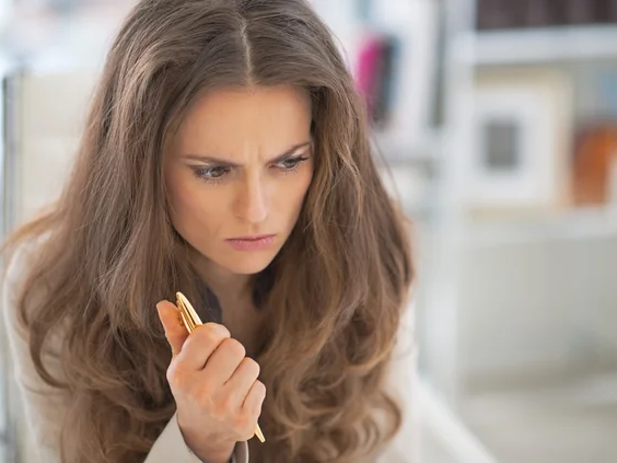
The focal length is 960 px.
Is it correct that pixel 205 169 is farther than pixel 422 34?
No

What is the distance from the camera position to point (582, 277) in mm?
2822

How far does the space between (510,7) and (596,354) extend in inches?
41.6

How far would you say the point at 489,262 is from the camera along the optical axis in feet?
9.33

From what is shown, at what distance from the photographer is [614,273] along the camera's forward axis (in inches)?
111

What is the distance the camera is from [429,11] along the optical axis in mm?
2347

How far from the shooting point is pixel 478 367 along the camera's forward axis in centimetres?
285

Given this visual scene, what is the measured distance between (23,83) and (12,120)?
0.06 m

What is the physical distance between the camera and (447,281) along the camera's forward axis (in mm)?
2486

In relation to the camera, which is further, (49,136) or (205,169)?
(49,136)

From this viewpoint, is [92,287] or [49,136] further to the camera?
[49,136]

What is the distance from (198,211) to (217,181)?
0.15 ft

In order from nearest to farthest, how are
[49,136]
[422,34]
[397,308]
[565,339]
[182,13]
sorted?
1. [182,13]
2. [397,308]
3. [49,136]
4. [422,34]
5. [565,339]

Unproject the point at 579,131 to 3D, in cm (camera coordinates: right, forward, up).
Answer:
(74, 263, 27)

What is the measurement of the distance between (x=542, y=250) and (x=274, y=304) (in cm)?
180

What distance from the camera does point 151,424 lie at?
117 cm

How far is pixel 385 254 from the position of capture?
1203mm

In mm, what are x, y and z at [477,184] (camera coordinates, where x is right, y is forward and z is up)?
(468, 2651, 130)

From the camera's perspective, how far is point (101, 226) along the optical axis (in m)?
1.05

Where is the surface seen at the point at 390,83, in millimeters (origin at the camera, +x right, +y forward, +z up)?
(202, 2372, 366)

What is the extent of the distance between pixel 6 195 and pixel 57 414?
40cm

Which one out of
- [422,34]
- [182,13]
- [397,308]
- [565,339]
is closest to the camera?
[182,13]

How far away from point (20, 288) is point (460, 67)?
150 cm
